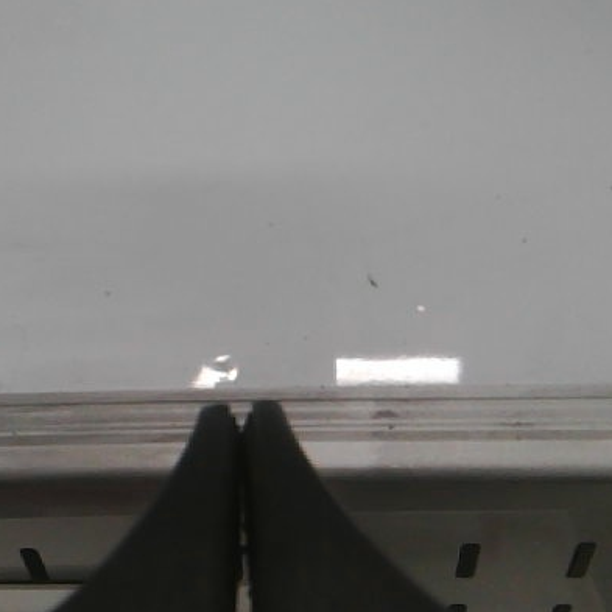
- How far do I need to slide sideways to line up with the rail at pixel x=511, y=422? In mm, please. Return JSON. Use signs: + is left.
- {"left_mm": -60}
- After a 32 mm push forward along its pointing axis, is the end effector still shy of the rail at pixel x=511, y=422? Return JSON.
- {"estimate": true}
